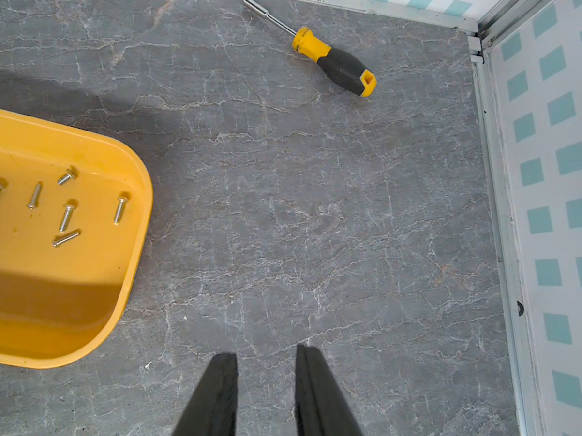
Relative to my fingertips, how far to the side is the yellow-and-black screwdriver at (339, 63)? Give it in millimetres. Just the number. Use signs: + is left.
-81
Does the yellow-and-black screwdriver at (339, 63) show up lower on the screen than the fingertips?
no
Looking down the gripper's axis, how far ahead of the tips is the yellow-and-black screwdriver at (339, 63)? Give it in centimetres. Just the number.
34
